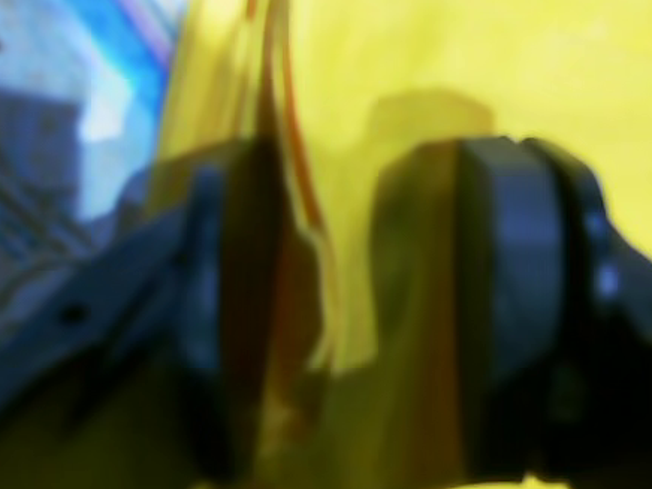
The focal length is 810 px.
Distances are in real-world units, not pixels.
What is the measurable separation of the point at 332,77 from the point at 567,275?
0.142ft

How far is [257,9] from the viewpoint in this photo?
11.4 cm

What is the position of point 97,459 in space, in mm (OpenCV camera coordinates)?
(-22, 21, 82)

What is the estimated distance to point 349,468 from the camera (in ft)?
0.381

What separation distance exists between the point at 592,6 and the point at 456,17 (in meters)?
0.022

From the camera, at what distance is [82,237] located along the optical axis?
4.65 inches

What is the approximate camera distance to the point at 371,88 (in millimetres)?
112

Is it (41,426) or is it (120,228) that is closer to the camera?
(41,426)

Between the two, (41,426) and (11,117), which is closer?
(41,426)

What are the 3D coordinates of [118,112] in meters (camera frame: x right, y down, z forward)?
(-0.028, -0.018, 0.116)

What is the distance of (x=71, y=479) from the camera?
78mm

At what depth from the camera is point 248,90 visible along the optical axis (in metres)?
0.112

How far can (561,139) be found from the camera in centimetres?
11.8

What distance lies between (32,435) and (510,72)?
0.261ft

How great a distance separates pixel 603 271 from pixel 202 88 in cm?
6.1

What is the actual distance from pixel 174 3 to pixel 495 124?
0.048 metres

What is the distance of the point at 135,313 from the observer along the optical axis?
3.34 inches

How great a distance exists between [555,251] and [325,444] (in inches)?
1.87

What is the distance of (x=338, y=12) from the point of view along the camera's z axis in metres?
0.110

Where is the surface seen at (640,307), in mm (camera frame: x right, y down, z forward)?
(33, 7, 83)
